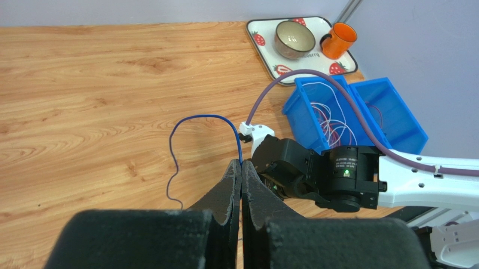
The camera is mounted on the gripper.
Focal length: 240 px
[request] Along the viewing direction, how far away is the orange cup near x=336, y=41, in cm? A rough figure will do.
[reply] Around 77 centimeters.
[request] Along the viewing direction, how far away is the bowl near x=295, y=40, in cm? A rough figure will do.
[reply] Around 77 centimeters.
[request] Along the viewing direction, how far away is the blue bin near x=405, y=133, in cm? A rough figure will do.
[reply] Around 68 centimeters.
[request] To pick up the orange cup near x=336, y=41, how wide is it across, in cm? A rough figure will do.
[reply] Around 12 centimeters.
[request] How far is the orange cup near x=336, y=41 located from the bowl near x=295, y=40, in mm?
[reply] Around 134 millimeters.
